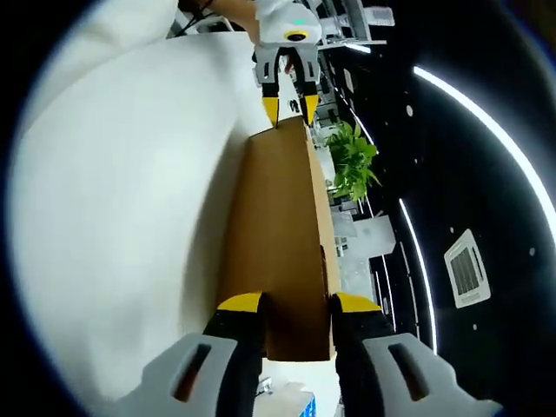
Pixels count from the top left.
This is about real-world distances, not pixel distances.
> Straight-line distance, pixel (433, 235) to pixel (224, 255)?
365 centimeters.
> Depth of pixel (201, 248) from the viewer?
13 centimeters.
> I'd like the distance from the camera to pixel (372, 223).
532 centimeters.
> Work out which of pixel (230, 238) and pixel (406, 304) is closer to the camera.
Pixel (230, 238).
